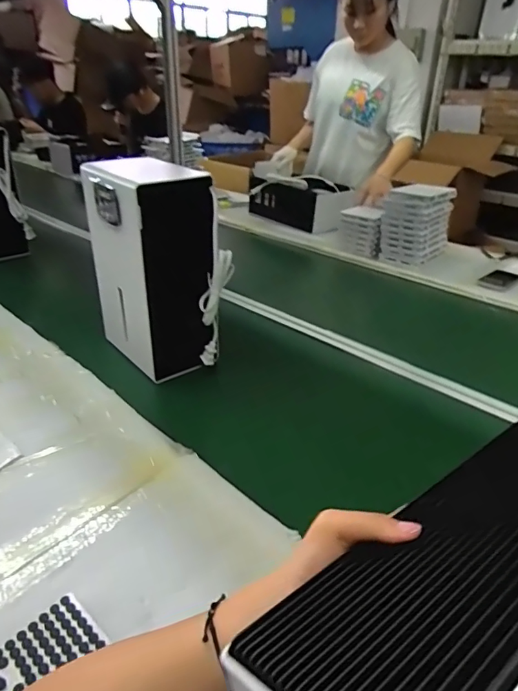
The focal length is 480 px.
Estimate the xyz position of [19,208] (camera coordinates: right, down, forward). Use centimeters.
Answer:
(-68.1, -39.0, 135.8)

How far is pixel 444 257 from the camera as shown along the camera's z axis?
4.569 feet

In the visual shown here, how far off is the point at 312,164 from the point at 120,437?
5.128 ft

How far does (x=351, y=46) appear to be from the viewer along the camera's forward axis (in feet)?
5.519

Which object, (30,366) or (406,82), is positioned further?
(406,82)

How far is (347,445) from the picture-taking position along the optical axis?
0.874 metres

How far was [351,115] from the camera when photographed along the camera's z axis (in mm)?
1691

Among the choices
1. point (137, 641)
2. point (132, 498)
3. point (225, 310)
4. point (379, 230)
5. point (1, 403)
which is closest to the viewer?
point (137, 641)

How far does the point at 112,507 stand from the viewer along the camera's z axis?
60.3 cm

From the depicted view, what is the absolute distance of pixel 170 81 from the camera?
5.450ft

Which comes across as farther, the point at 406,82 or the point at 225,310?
the point at 406,82

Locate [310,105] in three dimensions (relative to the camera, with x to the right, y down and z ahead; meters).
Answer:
(0.201, -0.928, 1.850)

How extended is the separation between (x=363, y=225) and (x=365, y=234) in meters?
0.028

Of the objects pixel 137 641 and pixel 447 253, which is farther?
pixel 447 253

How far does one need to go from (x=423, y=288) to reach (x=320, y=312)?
0.272 metres

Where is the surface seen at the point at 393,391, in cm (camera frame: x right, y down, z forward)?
(24.7, 8.5, 87.6)

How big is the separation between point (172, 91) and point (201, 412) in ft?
4.430

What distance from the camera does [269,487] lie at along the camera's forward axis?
877 mm

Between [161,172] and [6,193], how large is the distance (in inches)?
28.70

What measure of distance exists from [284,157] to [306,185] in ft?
0.758

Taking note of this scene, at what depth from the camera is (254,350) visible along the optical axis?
3.235 ft

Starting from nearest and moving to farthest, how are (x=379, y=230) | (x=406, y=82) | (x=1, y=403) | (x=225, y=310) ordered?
1. (x=1, y=403)
2. (x=225, y=310)
3. (x=379, y=230)
4. (x=406, y=82)

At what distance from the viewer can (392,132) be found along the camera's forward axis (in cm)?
163.4
